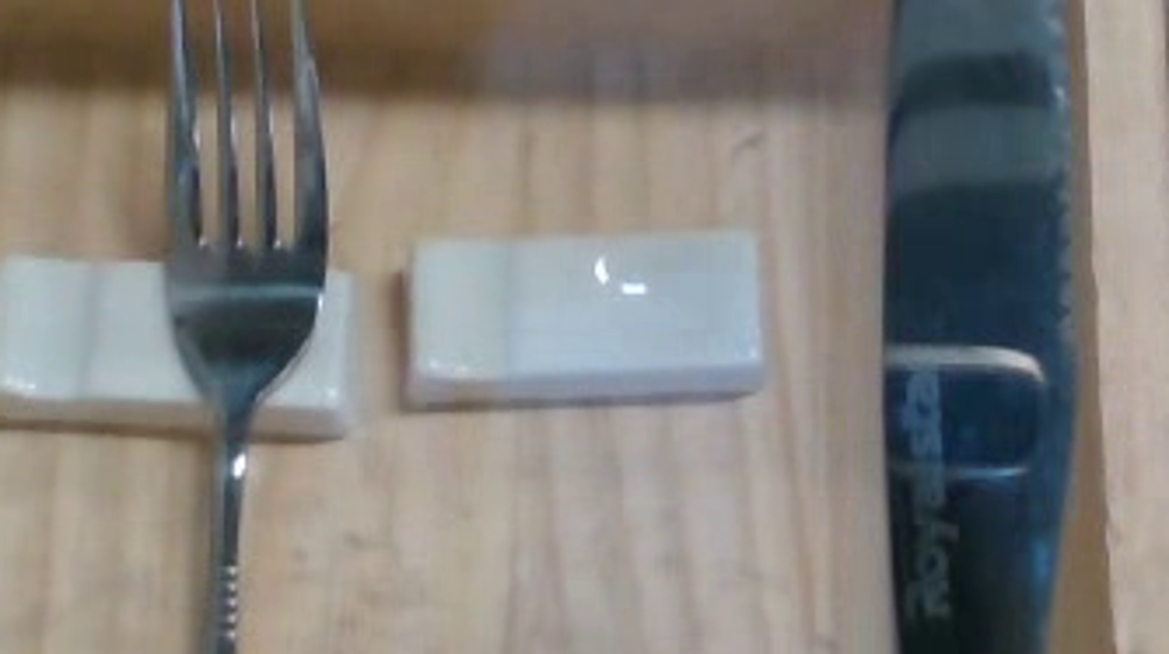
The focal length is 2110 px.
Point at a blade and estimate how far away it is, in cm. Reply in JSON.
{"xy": [981, 117], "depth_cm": 16.7}
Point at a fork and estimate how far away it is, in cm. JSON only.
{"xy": [243, 292], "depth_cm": 44.2}
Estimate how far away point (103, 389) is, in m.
0.444
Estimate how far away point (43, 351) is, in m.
0.445
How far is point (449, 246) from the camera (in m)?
0.454
